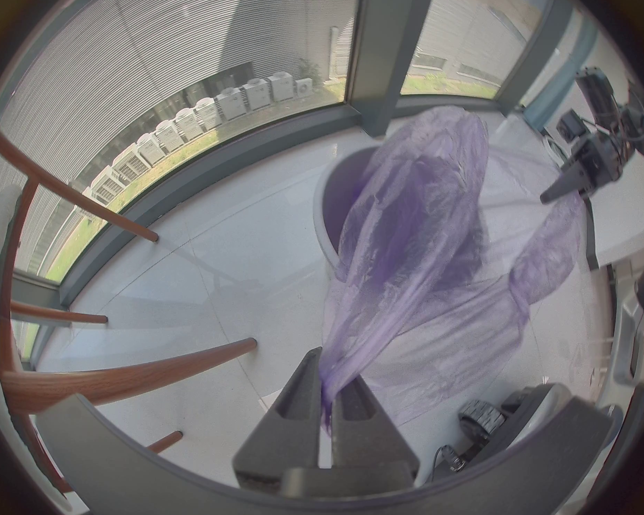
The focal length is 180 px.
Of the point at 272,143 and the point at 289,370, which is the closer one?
the point at 289,370

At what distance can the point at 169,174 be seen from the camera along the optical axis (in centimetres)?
39.9

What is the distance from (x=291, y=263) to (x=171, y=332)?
13.73 inches

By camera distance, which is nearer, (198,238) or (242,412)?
(242,412)

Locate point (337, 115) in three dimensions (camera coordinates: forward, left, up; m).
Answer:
(0.486, -0.050, 0.456)

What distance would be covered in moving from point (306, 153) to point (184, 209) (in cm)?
39.0

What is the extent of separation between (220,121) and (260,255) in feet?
1.286

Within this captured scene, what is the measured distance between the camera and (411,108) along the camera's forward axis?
21.68 inches

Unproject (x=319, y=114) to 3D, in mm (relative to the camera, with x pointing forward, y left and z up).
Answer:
(484, 9, 454)

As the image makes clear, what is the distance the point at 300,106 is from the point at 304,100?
0.025 meters

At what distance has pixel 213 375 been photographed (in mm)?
323

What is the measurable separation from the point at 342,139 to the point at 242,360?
67.3 cm

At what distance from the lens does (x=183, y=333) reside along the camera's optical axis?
34.2cm

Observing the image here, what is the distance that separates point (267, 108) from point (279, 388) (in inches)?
28.28

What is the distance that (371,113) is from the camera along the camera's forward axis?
1.472 ft

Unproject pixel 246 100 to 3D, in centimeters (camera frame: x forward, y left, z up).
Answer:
(36.7, 20.3, 42.1)

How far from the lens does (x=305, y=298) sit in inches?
15.02

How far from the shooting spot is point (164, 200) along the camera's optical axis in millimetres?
386

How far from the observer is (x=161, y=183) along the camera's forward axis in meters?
0.396

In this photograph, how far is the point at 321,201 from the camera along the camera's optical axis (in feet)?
0.613
